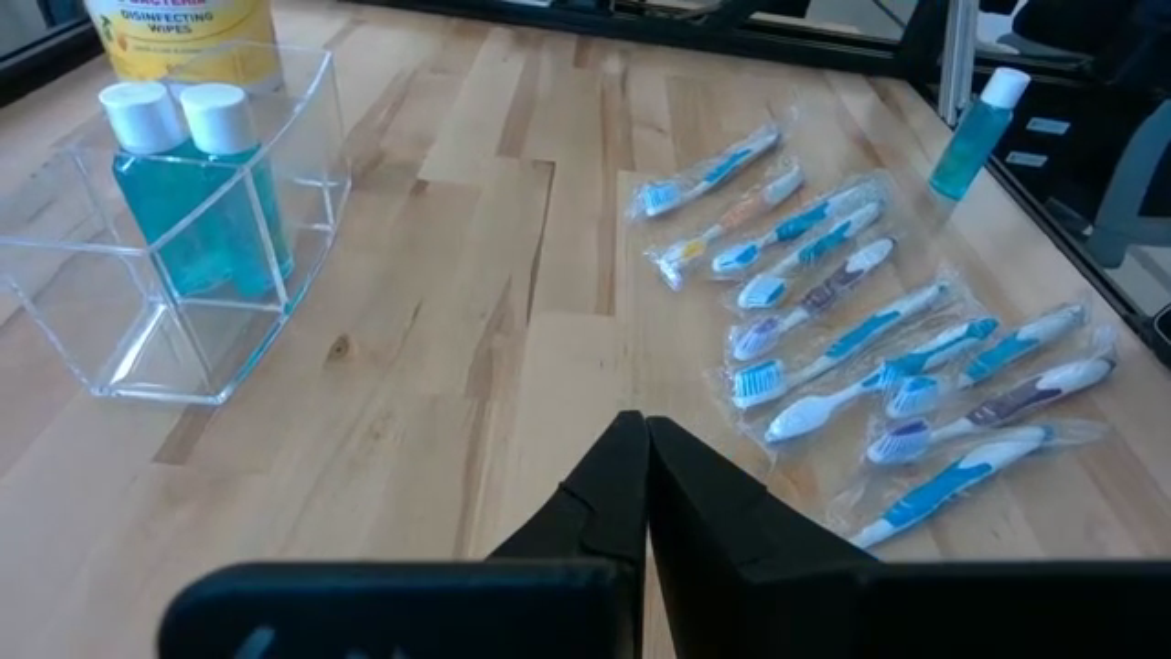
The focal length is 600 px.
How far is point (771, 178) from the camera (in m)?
0.436
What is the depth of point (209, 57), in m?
0.393
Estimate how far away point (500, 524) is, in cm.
22.1
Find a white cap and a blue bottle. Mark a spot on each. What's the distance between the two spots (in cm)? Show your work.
White cap: at (136, 101), depth ≈ 22.3 cm
Blue bottle: at (985, 119), depth ≈ 42.5 cm
Offset in the image plane ≈ 46.4 cm
Depth offset = 42.5 - 22.3 = 20.2 cm
Distance = √(offset in the image plane² + depth offset²) = √(46.4² + 20.2²) = 50.6 cm
